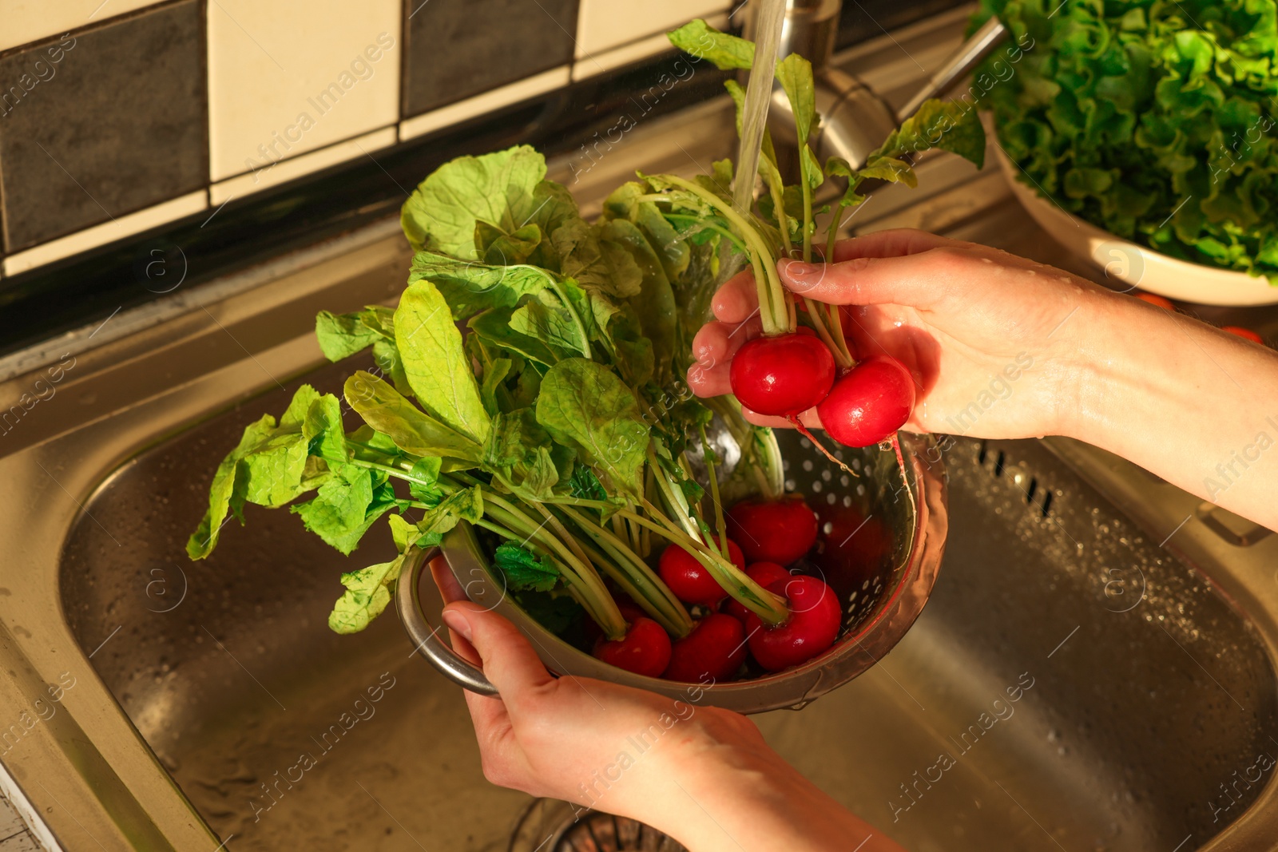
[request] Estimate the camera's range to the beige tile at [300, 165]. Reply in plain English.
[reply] Approximately 714 millimetres.
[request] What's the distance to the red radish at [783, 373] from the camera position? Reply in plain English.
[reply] Its depth is about 591 millimetres.
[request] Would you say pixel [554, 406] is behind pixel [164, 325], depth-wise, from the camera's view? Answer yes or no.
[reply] no
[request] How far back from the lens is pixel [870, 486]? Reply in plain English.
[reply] Depth: 648 millimetres.
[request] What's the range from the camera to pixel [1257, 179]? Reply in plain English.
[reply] 741 millimetres, roughly.
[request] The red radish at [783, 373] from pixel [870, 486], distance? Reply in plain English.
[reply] ~85 millimetres
